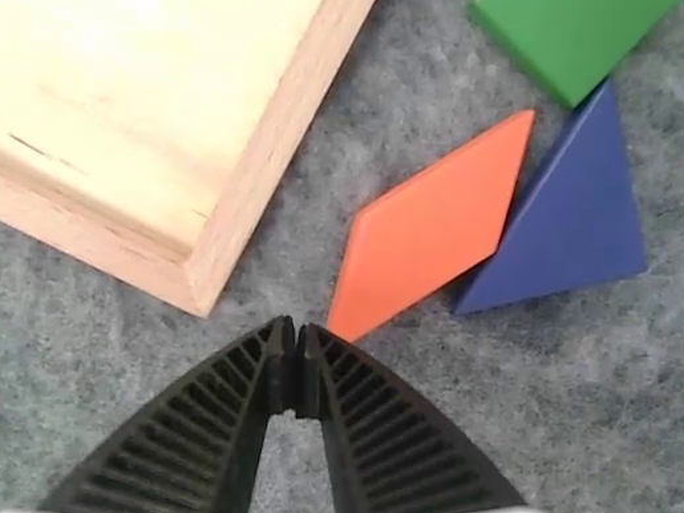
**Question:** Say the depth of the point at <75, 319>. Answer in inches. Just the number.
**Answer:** 5.9

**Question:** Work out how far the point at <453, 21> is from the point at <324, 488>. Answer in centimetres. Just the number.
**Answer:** 12.4

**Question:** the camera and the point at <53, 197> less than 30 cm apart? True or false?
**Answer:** true

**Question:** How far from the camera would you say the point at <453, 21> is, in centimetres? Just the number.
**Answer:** 14.5

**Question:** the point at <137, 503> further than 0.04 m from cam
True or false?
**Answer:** true

